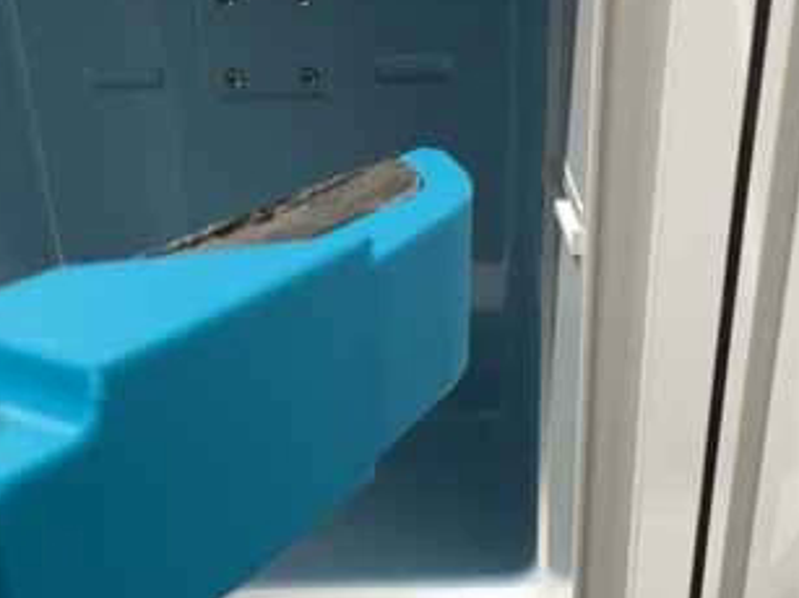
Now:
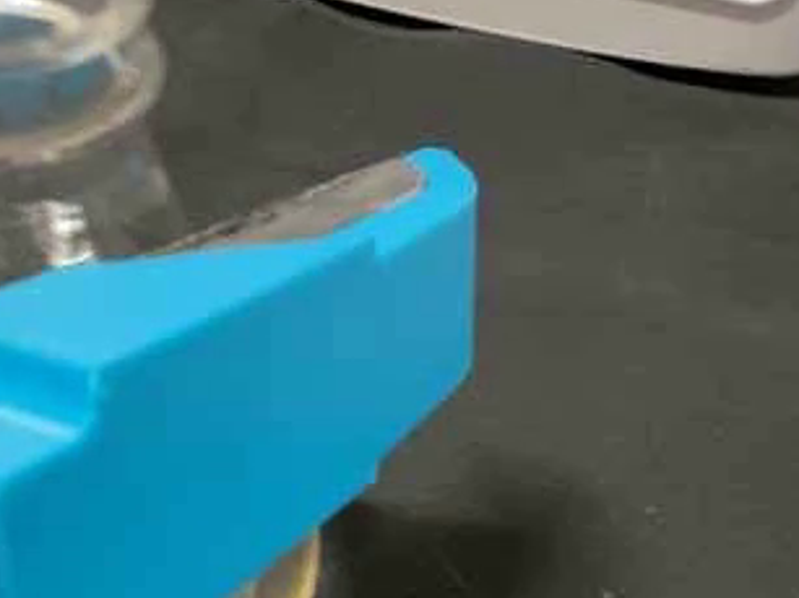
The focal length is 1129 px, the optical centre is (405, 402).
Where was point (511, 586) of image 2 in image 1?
out of view
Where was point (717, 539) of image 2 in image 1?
out of view
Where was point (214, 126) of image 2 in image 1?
out of view
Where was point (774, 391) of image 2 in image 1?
out of view
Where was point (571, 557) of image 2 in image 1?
out of view
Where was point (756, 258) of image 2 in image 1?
out of view
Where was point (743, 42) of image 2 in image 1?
out of view
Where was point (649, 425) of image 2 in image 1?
out of view
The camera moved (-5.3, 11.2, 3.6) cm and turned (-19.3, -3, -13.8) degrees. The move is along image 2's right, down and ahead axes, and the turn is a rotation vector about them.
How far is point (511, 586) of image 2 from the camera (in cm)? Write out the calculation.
In image 1: out of view, so can't triangulate
Depth by eye ~ 21.5 cm
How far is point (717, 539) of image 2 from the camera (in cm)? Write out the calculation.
In image 1: out of view, so can't triangulate
Depth by eye ~ 22.7 cm
